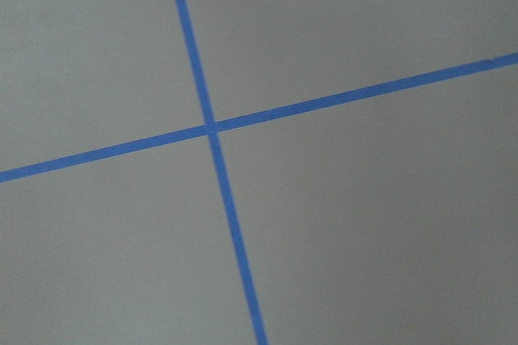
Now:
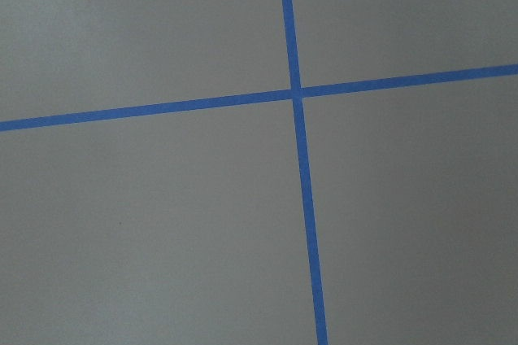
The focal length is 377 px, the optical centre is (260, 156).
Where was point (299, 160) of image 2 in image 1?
[222, 198]
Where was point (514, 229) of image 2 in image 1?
[455, 245]
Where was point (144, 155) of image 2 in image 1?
[60, 211]
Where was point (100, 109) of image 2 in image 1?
[10, 168]
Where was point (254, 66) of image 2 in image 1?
[164, 105]
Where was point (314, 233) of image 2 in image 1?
[246, 274]
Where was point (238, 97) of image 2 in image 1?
[151, 139]
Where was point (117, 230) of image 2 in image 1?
[40, 294]
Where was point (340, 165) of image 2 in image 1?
[265, 198]
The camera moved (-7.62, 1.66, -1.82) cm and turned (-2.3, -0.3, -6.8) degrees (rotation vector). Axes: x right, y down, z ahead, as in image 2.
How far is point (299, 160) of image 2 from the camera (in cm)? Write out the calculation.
In image 1: (222, 198)
Lens distortion: small
Corrected for the turn = (222, 198) rotated by (2.3, 0.3, 6.8) degrees = (220, 178)
Shift in x = 220 − 299 = -79 px
Pixels from centre = 220 − 260 = -40 px
Depth = (focal length × move right − pixels from centre × move ahead) ÷ shift = (377 × (-7.62) − (-40) × (-1.82)) ÷ (-79) = (-2872.74 − 72.8) ÷ (-79) = -2945.54 ÷ (-79) = 37.3 cm
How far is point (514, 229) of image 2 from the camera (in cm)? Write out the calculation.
In image 1: (455, 245)
Lens distortion: small
Corrected for the turn = (455, 245) rotated by (2.3, 0.3, 6.8) degrees = (445, 252)
Shift in x = 445 − 514 = -69 px
Pixels from centre = 445 − 260 = 185 px
Depth = (focal length × move right − pixels from centre × move ahead) ÷ shift = (377 × (-7.62) − 185 × (-1.82)) ÷ (-69) = (-2872.74 − (-336.7)) ÷ (-69) = -2536.04 ÷ (-69) = 36.8 cm
